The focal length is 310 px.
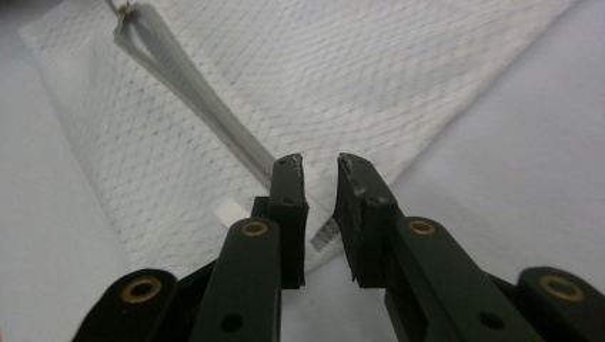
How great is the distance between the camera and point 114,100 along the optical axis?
0.164m

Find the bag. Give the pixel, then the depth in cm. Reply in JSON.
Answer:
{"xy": [343, 73], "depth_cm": 15.6}

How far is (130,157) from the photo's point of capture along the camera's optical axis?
15.2cm

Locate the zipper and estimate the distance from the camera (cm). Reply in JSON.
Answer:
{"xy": [207, 100], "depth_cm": 15.0}

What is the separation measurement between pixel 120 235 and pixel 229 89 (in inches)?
3.38

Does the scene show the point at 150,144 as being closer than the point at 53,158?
Yes

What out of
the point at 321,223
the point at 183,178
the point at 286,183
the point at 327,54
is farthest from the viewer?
the point at 327,54

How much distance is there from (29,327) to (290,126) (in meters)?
0.148

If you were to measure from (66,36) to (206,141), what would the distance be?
0.157 m

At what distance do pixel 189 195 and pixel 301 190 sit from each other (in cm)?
7.1

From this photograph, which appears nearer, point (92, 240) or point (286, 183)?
point (286, 183)

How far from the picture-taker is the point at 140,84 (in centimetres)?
16.1

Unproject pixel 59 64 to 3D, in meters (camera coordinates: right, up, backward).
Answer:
(-0.161, 0.071, -0.205)

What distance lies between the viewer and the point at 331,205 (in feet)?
0.352

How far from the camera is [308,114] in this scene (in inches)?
5.91

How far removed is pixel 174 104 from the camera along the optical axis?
0.486 ft

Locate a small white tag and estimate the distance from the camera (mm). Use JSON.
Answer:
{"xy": [230, 213], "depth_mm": 118}

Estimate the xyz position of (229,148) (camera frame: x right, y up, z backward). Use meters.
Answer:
(-0.032, 0.010, -0.136)

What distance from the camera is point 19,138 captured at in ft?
0.662

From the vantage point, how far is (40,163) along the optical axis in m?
0.185
